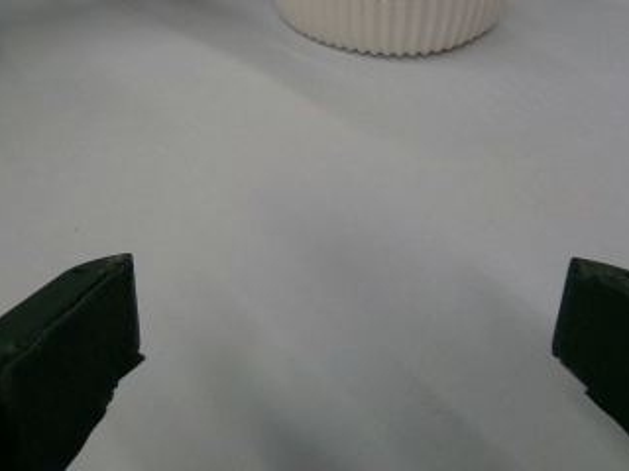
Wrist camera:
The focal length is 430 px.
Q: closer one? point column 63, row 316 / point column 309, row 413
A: It's point column 63, row 316.
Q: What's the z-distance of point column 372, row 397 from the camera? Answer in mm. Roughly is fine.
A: I'd say 124 mm.
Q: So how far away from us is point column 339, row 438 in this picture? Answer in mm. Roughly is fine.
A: 118 mm or so.
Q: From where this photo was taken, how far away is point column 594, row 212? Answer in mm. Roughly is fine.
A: Depth: 162 mm.
